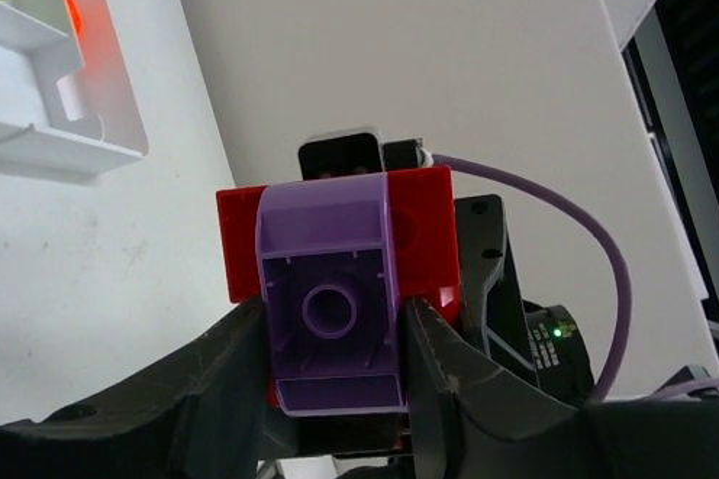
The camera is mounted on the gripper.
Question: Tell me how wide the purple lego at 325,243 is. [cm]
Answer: 3.2 centimetres or so.

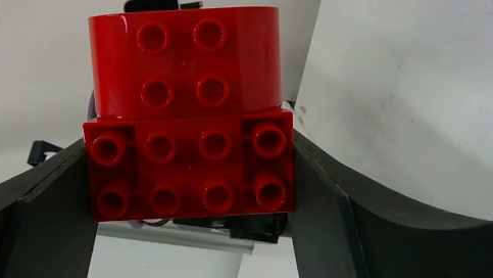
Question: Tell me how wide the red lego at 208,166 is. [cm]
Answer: 3.0 centimetres or so.

